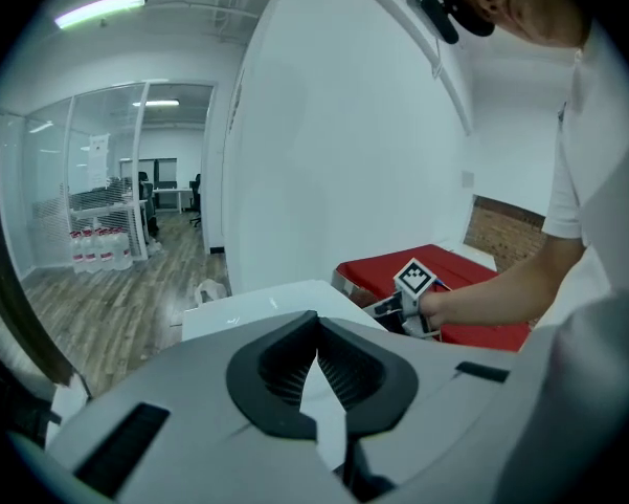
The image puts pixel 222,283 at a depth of 1561 millimeters.
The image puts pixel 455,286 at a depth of 586 millimeters.
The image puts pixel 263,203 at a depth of 412 millimeters.
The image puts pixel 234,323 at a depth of 207 millimeters.
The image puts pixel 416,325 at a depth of 290 millimeters.
